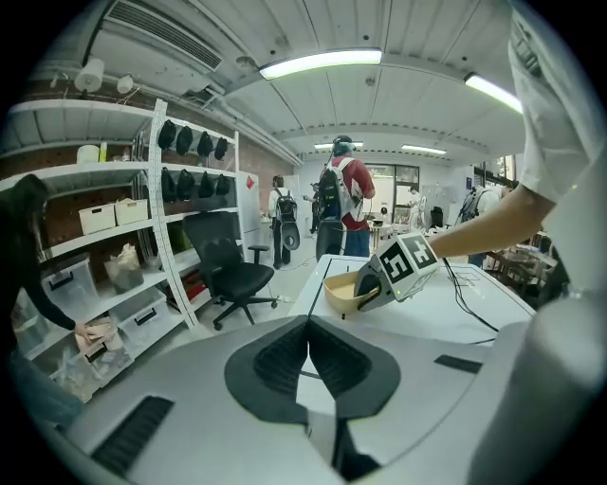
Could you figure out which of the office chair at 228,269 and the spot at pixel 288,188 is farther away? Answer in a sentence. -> The spot at pixel 288,188 is farther.
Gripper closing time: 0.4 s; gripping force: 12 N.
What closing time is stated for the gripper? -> The stated closing time is 0.4 s.
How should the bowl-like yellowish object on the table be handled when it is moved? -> It should be gripped gently but securely by its rim and kept level.
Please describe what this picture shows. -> A fisheye view from a gripper shows a bright workshop with a white table, an office chair, storage shelves and several people, some of whom are wearing backpacks.
